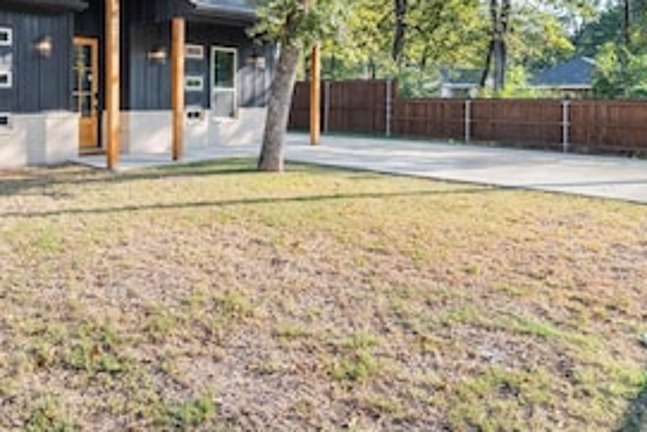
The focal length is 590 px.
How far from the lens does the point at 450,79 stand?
4521cm

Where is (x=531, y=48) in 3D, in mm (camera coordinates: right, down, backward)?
(7549, -6573, -24348)

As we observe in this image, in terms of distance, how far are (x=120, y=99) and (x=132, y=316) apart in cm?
863

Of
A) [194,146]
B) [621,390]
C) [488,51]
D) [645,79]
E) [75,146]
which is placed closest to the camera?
[621,390]

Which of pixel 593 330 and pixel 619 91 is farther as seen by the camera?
pixel 619 91

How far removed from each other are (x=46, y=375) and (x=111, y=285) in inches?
53.9

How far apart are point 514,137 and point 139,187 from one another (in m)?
11.0

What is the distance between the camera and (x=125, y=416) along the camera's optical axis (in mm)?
2743

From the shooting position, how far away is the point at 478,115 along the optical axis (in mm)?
16915

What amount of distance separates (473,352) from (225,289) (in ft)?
5.46

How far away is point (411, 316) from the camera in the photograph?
4254mm

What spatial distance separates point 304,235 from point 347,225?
0.66m

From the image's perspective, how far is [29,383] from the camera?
2.90 metres

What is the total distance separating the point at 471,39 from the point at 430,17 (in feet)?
7.66

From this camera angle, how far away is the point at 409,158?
13.0 metres

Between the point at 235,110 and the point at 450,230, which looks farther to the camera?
the point at 235,110

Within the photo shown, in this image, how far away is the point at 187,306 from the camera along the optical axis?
13.3ft

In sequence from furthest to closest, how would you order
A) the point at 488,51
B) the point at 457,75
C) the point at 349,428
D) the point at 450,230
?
the point at 457,75 → the point at 488,51 → the point at 450,230 → the point at 349,428

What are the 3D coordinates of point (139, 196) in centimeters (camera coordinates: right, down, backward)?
(-243, -25, -750)

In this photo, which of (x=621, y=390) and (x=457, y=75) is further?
(x=457, y=75)

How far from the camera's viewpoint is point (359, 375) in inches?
133

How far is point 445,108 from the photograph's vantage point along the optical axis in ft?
57.2

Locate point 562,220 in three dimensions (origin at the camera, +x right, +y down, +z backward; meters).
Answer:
(2.44, -0.04, -7.32)
